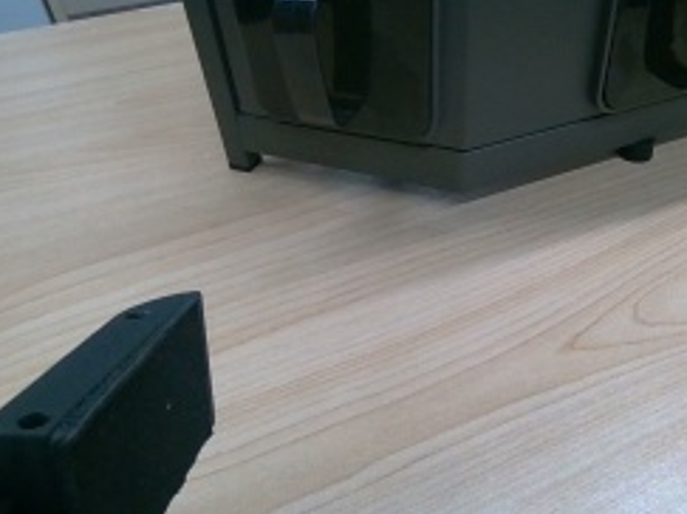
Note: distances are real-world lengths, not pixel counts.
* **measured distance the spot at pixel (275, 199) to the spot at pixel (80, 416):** 19.3 cm.
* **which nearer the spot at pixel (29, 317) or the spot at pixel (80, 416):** The spot at pixel (80, 416).
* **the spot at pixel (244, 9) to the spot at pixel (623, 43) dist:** 13.1 cm.
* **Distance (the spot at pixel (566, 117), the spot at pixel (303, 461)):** 15.7 cm.
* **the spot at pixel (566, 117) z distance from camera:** 22.5 cm.
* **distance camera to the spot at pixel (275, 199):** 25.4 cm.
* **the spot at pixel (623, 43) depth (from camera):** 20.9 cm.
